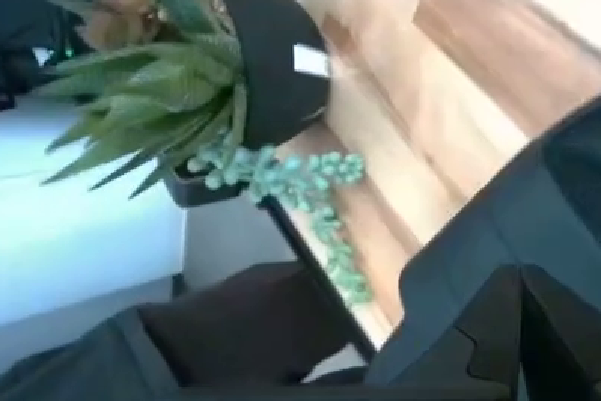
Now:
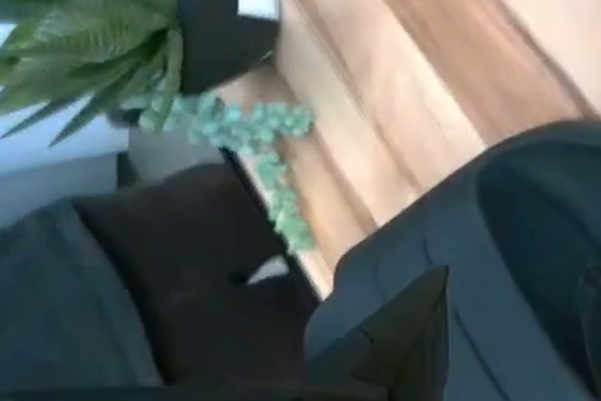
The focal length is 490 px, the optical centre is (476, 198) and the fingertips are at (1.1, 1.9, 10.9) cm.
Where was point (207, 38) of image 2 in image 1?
[267, 88]
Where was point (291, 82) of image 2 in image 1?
[343, 136]
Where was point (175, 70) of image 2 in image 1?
[240, 119]
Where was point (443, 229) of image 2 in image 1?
[515, 209]
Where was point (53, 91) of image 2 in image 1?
[134, 146]
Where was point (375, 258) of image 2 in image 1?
[443, 264]
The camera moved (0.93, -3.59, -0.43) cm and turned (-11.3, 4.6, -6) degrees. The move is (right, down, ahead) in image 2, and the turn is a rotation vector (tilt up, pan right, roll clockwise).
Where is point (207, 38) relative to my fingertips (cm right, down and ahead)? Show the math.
Match in image 1: (267, 88)
Lens distortion: small
Without the rotation = (267, 88) rotated by (11.3, -4.6, 6) degrees = (221, -53)
Disparity in y = -53 - 38 = -91 px
Pixels from centre = -53 - 198 = -251 px
Depth = (focal length * move down - pixels from centre * move ahead) / disparity = (490 * (-3.59) - (-251) * (-0.43)) / (-91) = (-1759.1 - 107.93) / (-91) = -1867.03 / (-91) = 20.5 cm
Right of the camera: about -11.4 cm
Down from the camera: about -6.8 cm
From the fingertips = (right, down, depth) - fingertips = (-11.4, -6.8, 20.5) - (1.1, 1.9, 10.9) = (-12.5, -8.7, 9.6) cm
Between the fingers? no
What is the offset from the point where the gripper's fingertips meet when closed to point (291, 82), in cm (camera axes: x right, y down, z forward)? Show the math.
Match in image 1: (343, 136)
Lens distortion: small
Without the rotation = (343, 136) rotated by (11.3, -4.6, 6) degrees = (305, 14)
Disparity in y = 14 - 82 = -68 px
Pixels from centre = 14 - 198 = -184 px
Depth = (focal length * move down - pixels from centre * move ahead) / disparity = (490 * (-3.59) - (-184) * (-0.43)) / (-68) = (-1759.1 - 79.12) / (-68) = -1838.22 / (-68) = 27.0 cm
Right of the camera = (x - centre x) * depth / focal length = (291 - 476) * 27.0 / 490 = -10.2 cm
Down from the camera = (y - centre y) * depth / focal length = (82 - 198) * 27.0 / 490 = -6.4 cm
From the fingertips = (right, down, depth) - fingertips = (-10.2, -6.4, 27.0) - (1.1, 1.9, 10.9) = (-11.3, -8.3, 16.1) cm
Between the fingers? no
